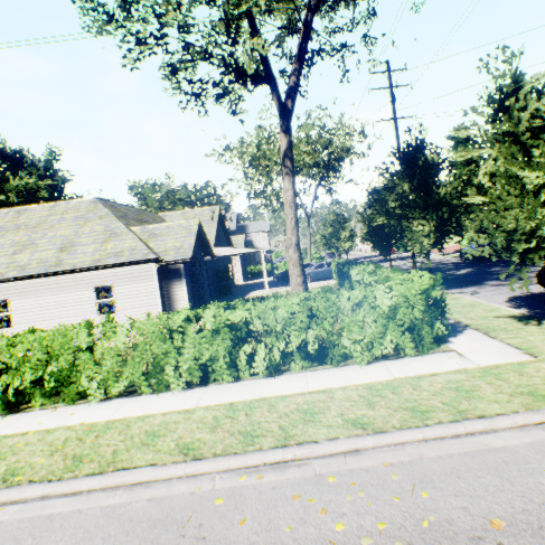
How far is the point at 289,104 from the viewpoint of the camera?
564 inches

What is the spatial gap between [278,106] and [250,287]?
22746 millimetres

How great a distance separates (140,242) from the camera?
1883 centimetres

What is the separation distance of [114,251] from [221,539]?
55.0ft

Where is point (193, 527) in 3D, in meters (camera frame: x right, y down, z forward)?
(-0.86, 2.83, 4.23)

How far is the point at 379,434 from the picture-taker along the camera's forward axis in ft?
16.9

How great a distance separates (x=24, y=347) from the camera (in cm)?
870

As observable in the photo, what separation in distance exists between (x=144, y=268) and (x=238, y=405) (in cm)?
1256

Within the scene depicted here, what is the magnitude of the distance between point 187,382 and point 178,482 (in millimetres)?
4151

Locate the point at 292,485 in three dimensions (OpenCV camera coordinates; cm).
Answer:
(28, 265, 462)

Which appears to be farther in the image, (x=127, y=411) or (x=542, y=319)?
(x=542, y=319)

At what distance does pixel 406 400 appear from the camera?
238 inches

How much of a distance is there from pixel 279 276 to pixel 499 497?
99.9 ft

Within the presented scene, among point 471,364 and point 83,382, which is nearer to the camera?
point 471,364

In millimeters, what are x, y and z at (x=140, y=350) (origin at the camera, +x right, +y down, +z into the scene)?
(-2951, 1757, 8561)

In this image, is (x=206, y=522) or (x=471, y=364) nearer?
(x=206, y=522)

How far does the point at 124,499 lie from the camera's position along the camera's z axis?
501 cm

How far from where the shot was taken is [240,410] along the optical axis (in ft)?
22.5

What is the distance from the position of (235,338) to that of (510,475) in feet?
21.0

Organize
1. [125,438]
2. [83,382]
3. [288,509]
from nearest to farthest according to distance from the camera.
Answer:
[288,509] → [125,438] → [83,382]

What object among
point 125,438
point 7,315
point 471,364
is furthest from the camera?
point 7,315

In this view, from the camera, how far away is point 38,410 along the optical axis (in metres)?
8.83

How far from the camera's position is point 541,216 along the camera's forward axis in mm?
7465
